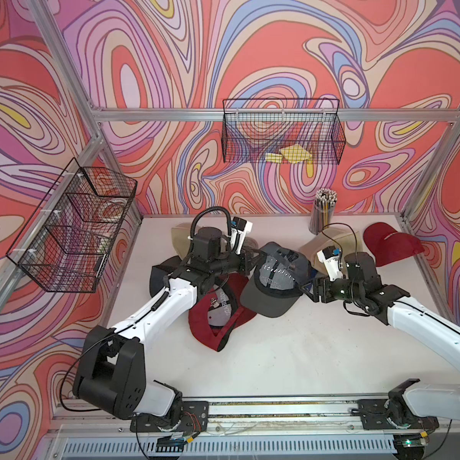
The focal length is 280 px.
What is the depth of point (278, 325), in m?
0.914
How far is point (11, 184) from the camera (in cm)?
63.0
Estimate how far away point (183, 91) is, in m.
0.879
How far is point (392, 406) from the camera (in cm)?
67.3
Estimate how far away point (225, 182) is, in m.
1.148
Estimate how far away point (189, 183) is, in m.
1.149
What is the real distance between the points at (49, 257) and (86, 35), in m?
0.602
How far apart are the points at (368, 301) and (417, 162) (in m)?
0.720
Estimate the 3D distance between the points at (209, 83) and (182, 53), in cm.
10.2
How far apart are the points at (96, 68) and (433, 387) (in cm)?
119.0
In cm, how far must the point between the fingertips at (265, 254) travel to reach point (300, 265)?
11.0
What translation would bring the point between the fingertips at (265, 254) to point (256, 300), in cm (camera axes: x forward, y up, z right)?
8.8, -15.1, -2.7
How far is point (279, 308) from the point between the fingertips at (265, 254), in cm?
21.8
